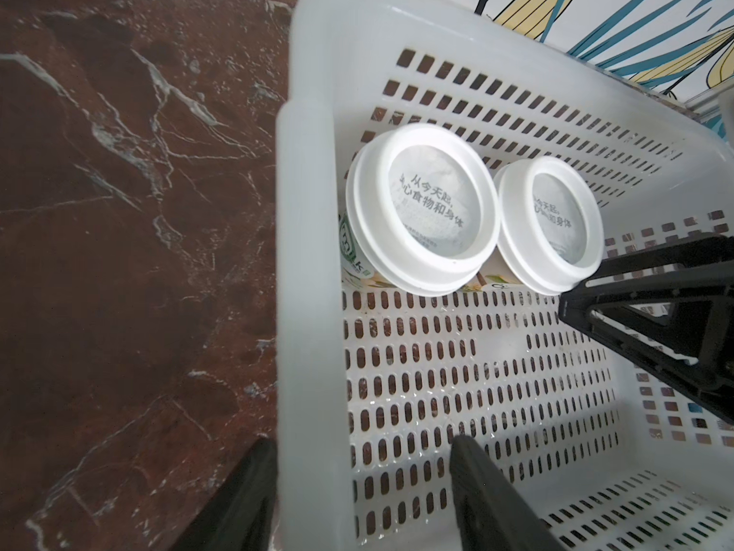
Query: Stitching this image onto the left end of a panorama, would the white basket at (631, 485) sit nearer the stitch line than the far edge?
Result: yes
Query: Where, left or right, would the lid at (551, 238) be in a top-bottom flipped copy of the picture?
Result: right
